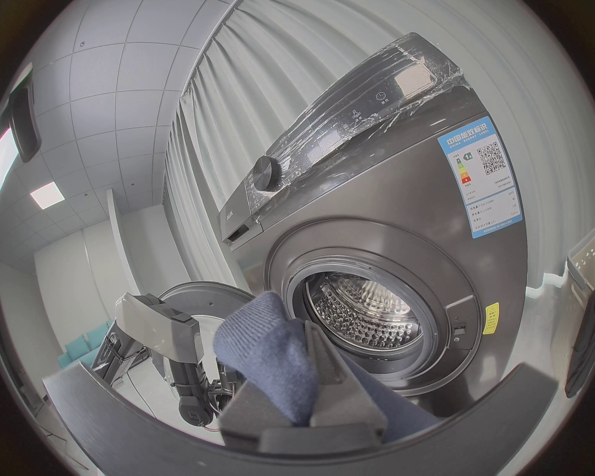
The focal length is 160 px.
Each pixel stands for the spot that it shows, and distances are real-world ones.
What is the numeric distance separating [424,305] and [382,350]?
0.261 m

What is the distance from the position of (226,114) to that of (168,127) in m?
1.647

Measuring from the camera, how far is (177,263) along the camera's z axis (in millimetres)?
3454

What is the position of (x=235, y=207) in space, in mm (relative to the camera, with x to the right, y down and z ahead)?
(-148, -72, 365)

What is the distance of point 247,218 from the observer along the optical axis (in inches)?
12.85

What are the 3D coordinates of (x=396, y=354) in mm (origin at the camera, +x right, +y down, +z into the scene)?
(235, 276, 291)

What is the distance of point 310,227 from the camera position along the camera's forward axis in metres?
0.259

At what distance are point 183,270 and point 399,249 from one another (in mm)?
4570

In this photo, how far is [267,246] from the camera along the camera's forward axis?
13.22 inches

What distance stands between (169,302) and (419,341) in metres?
0.598

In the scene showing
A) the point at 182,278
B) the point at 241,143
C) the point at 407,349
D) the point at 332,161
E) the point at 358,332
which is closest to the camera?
the point at 332,161

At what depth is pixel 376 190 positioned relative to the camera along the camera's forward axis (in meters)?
0.170

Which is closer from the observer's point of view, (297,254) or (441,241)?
(441,241)

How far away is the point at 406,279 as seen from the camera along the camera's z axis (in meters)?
0.187

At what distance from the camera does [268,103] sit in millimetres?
816

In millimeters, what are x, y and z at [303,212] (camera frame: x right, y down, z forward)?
(9, -38, 244)

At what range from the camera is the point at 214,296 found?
36.1 cm

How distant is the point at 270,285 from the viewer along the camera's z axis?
1.328 ft

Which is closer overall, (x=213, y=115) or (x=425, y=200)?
(x=425, y=200)

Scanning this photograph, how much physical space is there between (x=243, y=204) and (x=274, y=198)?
10.4cm

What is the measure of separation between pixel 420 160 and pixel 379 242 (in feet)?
0.358

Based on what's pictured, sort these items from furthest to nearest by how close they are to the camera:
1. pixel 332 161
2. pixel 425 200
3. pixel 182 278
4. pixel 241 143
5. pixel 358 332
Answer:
pixel 182 278, pixel 241 143, pixel 358 332, pixel 332 161, pixel 425 200
